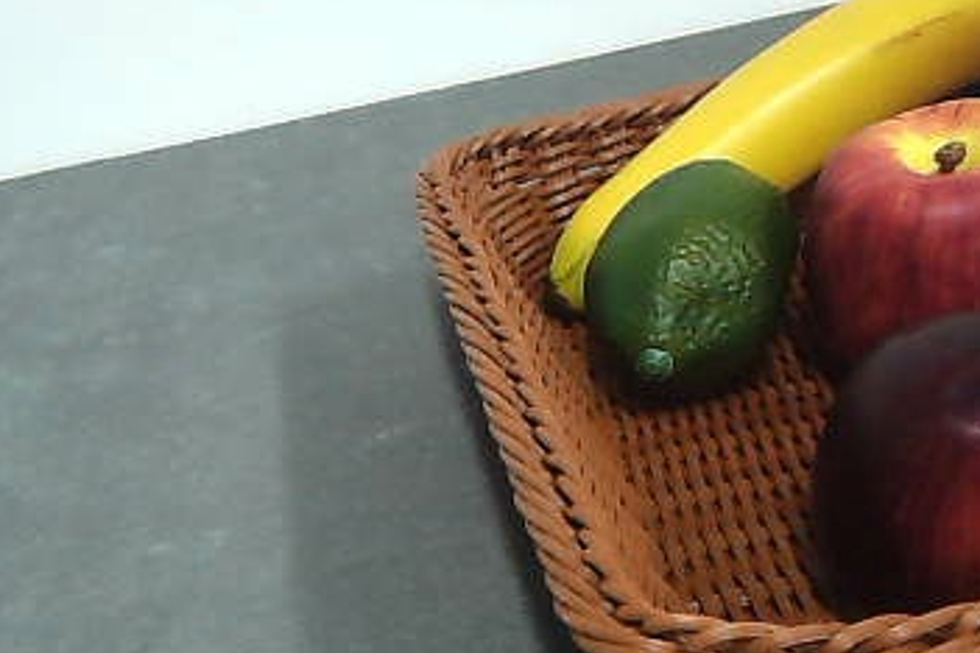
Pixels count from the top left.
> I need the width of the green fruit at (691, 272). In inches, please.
I'd put it at 2.1 inches.
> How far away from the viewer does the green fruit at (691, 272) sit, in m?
I'd estimate 0.341 meters.
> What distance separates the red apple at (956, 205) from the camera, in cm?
The depth is 30.7 centimeters.
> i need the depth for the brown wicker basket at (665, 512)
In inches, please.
Roughly 13.0 inches from the viewpoint.
